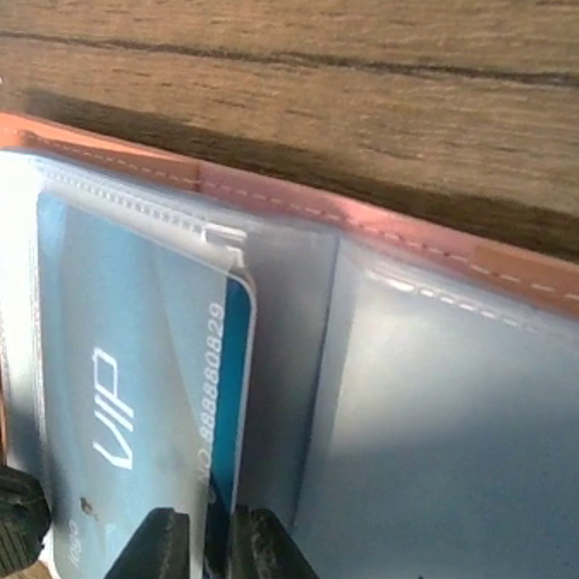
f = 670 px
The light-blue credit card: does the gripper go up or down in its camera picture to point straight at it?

up

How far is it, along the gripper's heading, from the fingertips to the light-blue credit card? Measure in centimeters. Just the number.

2.0

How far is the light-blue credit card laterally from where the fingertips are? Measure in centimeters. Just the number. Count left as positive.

1.0

